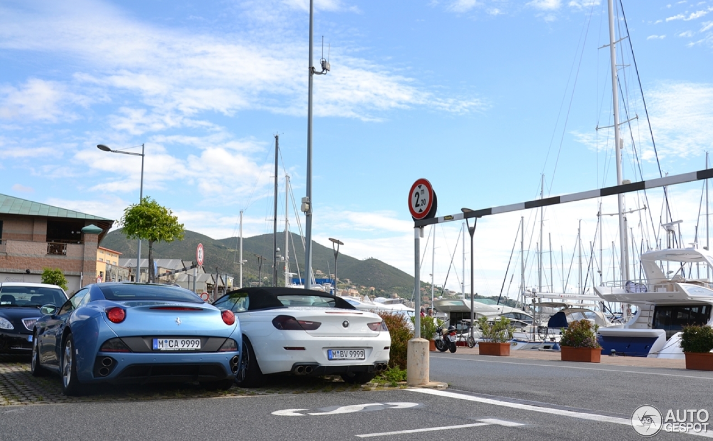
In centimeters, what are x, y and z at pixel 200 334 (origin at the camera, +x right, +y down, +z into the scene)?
(-181, 133, 768)

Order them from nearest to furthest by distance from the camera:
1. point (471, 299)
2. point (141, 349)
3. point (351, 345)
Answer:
point (141, 349), point (351, 345), point (471, 299)

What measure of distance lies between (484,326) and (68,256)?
29511 mm

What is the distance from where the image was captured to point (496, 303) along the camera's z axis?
225ft

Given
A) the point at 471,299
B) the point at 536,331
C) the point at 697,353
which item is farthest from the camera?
the point at 536,331

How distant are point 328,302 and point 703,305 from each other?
24414 millimetres

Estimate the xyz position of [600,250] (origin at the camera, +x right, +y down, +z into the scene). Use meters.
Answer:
(19.78, 2.39, 53.44)

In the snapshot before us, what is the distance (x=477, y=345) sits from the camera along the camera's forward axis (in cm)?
3312

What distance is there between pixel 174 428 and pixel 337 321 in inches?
124

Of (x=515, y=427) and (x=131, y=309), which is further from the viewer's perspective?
(x=131, y=309)

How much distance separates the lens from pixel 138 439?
5.38 metres

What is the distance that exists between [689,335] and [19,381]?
1462 centimetres

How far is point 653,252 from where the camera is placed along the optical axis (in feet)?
101

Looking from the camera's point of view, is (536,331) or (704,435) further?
(536,331)

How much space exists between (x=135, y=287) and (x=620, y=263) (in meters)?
30.4

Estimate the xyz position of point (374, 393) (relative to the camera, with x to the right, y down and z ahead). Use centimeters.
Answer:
(23, 223, 851)

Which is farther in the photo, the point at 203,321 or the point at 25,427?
the point at 203,321

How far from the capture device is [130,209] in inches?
1132

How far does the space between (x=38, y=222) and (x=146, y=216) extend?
18606 millimetres

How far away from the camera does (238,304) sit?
9.59 m

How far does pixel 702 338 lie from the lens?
624 inches

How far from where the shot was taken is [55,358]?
8.33 metres

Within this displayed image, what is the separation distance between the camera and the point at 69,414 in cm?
646
